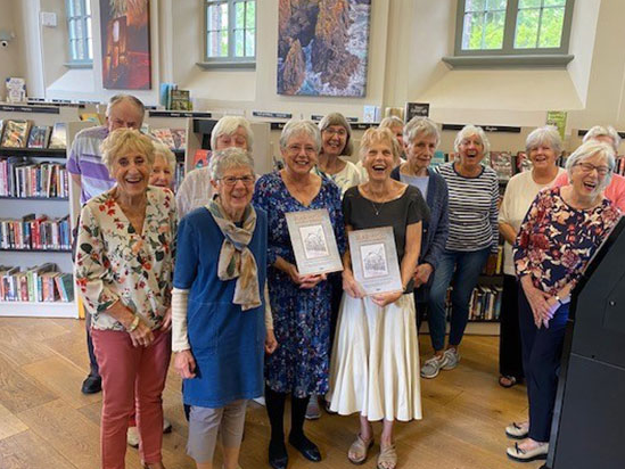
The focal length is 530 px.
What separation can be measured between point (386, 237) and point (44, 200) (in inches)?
120

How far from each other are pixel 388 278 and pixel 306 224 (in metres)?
0.42

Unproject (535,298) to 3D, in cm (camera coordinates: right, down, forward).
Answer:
(100, 29, 231)

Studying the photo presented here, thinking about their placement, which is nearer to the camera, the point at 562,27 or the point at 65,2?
the point at 562,27

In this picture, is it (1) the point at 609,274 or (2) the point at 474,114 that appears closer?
(1) the point at 609,274

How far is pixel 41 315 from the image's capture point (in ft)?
13.5

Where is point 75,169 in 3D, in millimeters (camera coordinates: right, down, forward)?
(-1257, -348, 2849)

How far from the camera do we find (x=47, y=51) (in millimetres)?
10046

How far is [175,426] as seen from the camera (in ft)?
9.06

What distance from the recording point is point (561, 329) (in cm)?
229

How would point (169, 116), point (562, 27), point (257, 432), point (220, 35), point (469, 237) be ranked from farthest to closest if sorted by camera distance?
1. point (220, 35)
2. point (562, 27)
3. point (169, 116)
4. point (469, 237)
5. point (257, 432)

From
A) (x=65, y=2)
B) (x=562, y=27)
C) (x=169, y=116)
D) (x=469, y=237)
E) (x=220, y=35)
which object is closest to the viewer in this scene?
(x=469, y=237)

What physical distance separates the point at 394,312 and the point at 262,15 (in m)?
5.30

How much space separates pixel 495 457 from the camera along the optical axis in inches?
99.9

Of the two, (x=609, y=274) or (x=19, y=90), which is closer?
(x=609, y=274)

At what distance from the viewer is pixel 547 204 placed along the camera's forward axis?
226 centimetres

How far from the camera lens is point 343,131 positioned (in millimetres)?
2759

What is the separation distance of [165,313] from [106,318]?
21 centimetres

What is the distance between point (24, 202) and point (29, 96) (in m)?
7.58

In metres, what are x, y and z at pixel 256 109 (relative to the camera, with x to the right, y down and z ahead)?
(-0.72, -1.61, 6.85)

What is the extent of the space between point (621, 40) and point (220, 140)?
3.69 metres

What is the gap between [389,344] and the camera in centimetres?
231

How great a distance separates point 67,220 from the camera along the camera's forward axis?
3996 mm
